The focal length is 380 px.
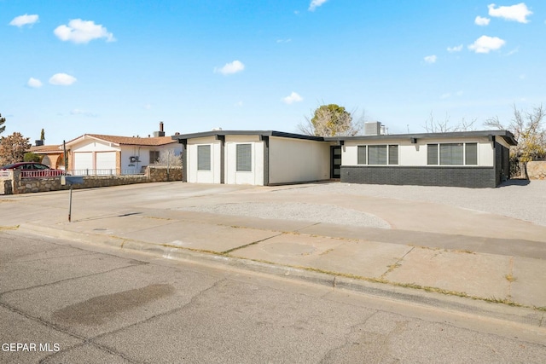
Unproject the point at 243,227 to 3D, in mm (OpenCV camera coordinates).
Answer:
(-726, 1115, 9359)

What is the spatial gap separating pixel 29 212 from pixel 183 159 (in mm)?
13960

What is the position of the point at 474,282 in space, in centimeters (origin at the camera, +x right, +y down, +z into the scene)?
(272, 136, 511)

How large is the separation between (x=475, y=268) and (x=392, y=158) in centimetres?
1855

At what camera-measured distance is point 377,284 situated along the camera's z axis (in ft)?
16.8

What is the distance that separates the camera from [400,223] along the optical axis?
9742 mm

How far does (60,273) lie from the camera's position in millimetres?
6008

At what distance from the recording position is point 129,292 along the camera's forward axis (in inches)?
200

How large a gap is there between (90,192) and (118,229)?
1360 centimetres

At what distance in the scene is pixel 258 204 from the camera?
46.8 feet

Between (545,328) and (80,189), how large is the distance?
23.8 m

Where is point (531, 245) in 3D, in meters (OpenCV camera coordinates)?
(4.88, 1.19, 7.18)

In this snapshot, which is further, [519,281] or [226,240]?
[226,240]

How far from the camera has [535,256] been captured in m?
6.38

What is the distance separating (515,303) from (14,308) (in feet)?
19.2

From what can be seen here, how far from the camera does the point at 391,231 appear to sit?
8633mm

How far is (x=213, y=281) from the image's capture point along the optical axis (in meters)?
5.63

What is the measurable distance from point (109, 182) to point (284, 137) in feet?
39.4

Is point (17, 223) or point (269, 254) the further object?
point (17, 223)

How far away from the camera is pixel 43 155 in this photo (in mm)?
44062

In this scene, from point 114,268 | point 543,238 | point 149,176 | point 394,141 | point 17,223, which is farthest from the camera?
point 149,176

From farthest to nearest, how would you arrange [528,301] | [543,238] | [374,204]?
[374,204] > [543,238] > [528,301]

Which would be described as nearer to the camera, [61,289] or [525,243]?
[61,289]
